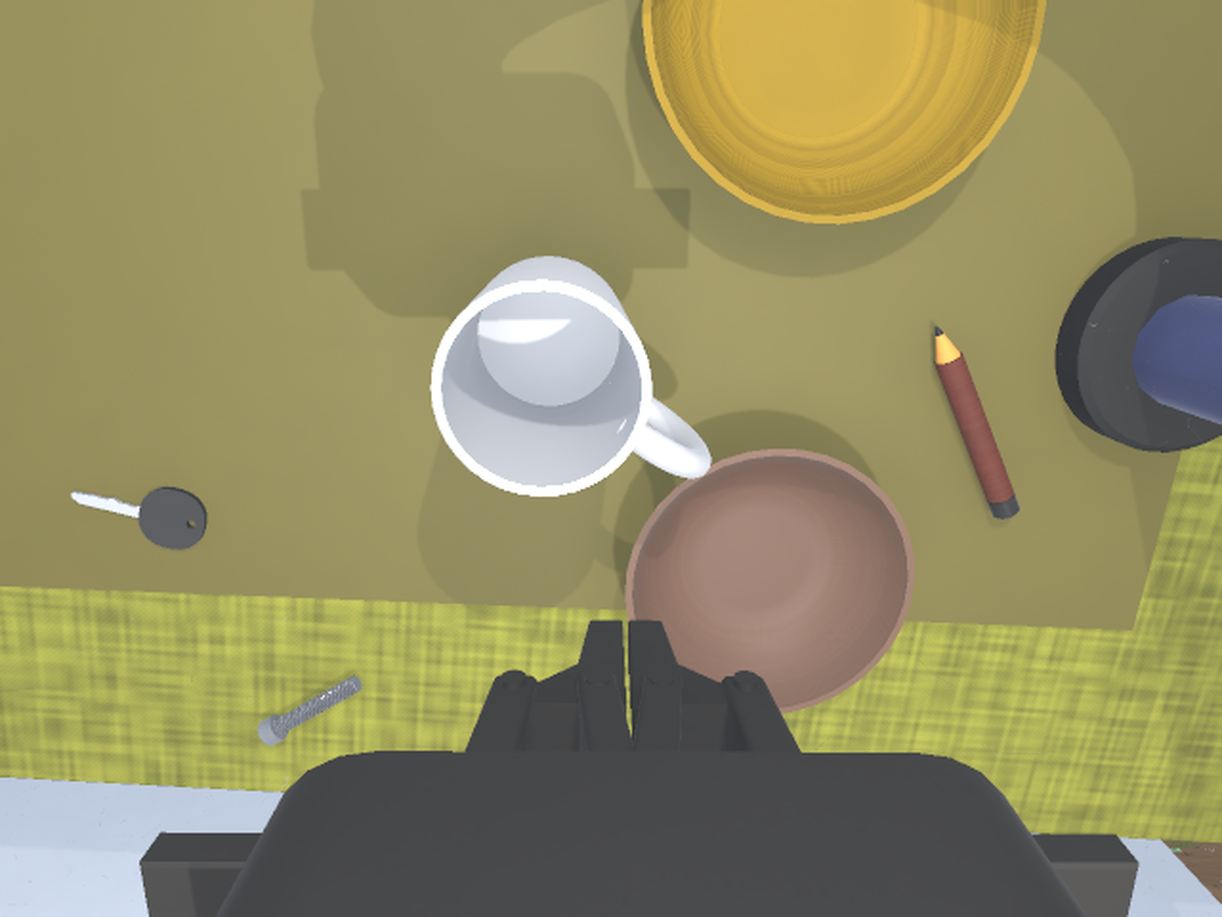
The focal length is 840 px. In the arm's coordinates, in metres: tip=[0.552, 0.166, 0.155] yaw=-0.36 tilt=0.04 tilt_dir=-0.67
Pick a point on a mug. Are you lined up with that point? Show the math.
Mug: pixel (552, 384)
Going straight down, the gripper lands at: (594, 417)
Error right in the image ~ -0.018 m
Error up in the image ~ 0.014 m
Image right, in the arm's axes = (cos(yaw), sin(yaw)) = (cos(-0.36), sin(-0.36)) = (0.936, -0.352)
Image up, in the arm's axes = (-sin(yaw), cos(yaw)) = (0.352, 0.936)
Move = error right * image right + error up * image up = -0.018 * (0.936, -0.352) + 0.014 * (0.352, 0.936) = (-0.012, 0.019) m
Goal = tip + move = (0.552, 0.166) + (-0.012, 0.019) = (0.540, 0.185) m
Length of the move = sqrt((-0.012)**2 + 0.019**2) = 0.022 m
Lined up (within 0.02 m)? 0.022 >= 0.02, so no
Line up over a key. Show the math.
Key: pixel (159, 514)
Going straight down, the gripper lands at: (594, 417)
Error right in the image ~ -0.189 m
Error up in the image ~ -0.042 m
Image right, in the arm's axes = (cos(yaw), sin(yaw)) = (cos(-0.36), sin(-0.36)) = (0.936, -0.352)
Image up, in the arm's axes = (-sin(yaw), cos(yaw)) = (0.352, 0.936)
Move = error right * image right + error up * image up = -0.189 * (0.936, -0.352) + (-0.042) * (0.352, 0.936) = (-0.192, 0.027) m
Goal = tip + move = (0.552, 0.166) + (-0.192, 0.027) = (0.360, 0.193) m
Length of the move = sqrt((-0.192)**2 + 0.027**2) = 0.194 m
Lined up already (within 0.02 m)? 0.194 >= 0.02, so no
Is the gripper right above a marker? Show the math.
Marker: pixel (974, 428)
Going straight down, the gripper lands at: (594, 417)
Error right in the image ~ 0.163 m
Error up in the image ~ -0.003 m
Image right, in the arm's axes = (cos(yaw), sin(yaw)) = (cos(-0.36), sin(-0.36)) = (0.936, -0.352)
Image up, in the arm's axes = (-sin(yaw), cos(yaw)) = (0.352, 0.936)
Move = error right * image right + error up * image up = 0.163 * (0.936, -0.352) + (-0.003) * (0.352, 0.936) = (0.152, -0.060) m
Goal = tip + move = (0.552, 0.166) + (0.152, -0.060) = (0.704, 0.106) m
Length of the move = sqrt(0.152**2 + (-0.060)**2) = 0.163 m
Lined up (within 0.02 m)? 0.163 >= 0.02, so no
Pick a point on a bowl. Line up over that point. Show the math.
Bowl: pixel (776, 574)
Going straight down, the gripper lands at: (594, 417)
Error right in the image ~ 0.083 m
Error up in the image ~ -0.073 m
Image right, in the arm's axes = (cos(yaw), sin(yaw)) = (cos(-0.36), sin(-0.36)) = (0.936, -0.352)
Image up, in the arm's axes = (-sin(yaw), cos(yaw)) = (0.352, 0.936)
Move = error right * image right + error up * image up = 0.083 * (0.936, -0.352) + (-0.073) * (0.352, 0.936) = (0.052, -0.098) m
Goal = tip + move = (0.552, 0.166) + (0.052, -0.098) = (0.604, 0.068) m
Length of the move = sqrt(0.052**2 + (-0.098)**2) = 0.111 m
Lined up already (within 0.02 m)? 0.111 >= 0.02, so no
